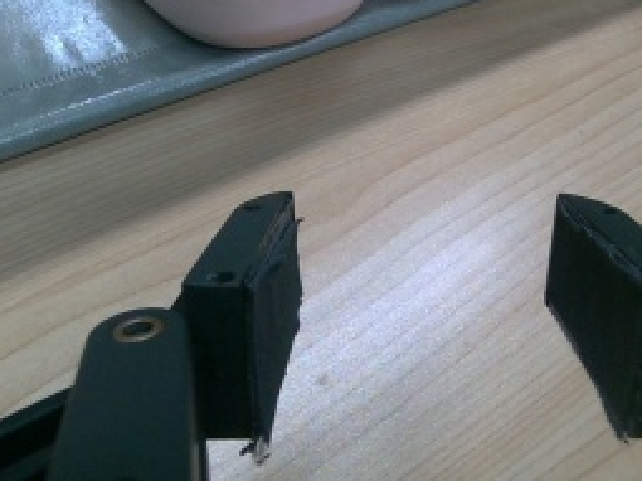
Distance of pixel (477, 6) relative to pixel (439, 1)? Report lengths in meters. 0.028
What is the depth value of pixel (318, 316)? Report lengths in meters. 0.175
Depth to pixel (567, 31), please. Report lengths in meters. 0.276
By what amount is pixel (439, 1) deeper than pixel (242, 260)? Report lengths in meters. 0.179
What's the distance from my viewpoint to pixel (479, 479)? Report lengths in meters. 0.151
